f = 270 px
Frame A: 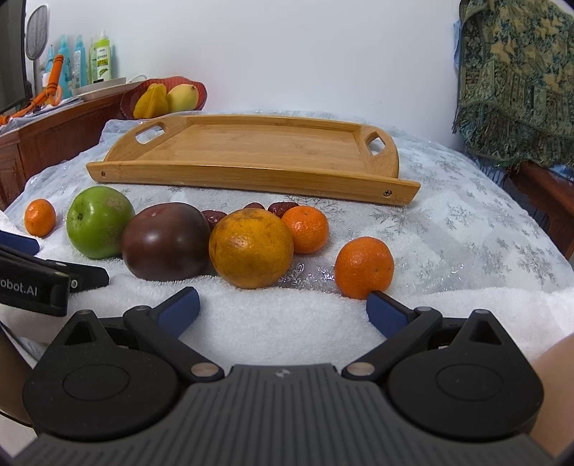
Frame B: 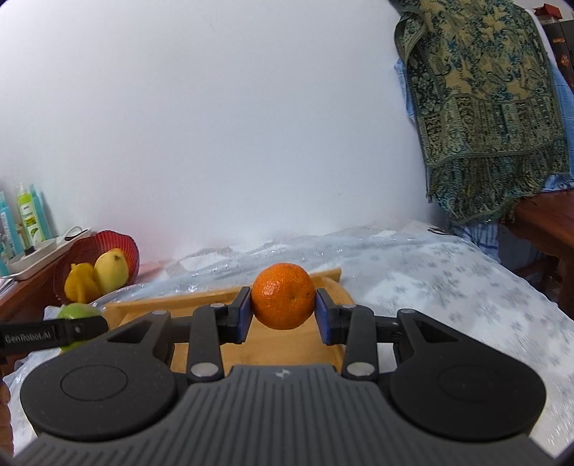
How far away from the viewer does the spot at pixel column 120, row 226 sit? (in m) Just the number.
0.648
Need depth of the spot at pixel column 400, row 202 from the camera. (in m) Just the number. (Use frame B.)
0.641
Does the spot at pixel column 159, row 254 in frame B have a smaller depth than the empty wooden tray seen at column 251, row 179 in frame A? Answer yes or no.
no
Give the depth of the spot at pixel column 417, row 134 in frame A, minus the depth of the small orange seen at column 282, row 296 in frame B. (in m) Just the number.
0.567
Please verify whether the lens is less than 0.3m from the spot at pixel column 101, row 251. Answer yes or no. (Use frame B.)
no
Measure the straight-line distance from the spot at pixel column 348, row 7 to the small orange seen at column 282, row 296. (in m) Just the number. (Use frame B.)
0.698
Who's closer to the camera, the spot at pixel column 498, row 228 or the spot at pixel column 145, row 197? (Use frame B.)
spot at pixel column 498, row 228
